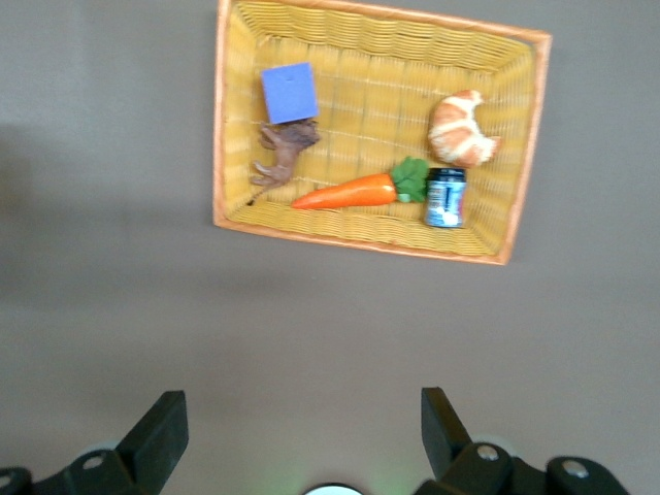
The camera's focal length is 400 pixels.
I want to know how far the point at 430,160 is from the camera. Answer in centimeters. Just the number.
55.6

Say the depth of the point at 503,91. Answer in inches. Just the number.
20.4

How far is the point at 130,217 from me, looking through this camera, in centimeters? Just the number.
57.5

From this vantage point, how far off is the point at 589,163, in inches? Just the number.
22.0

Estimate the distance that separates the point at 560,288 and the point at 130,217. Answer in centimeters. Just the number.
64.6

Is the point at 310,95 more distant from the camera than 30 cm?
yes

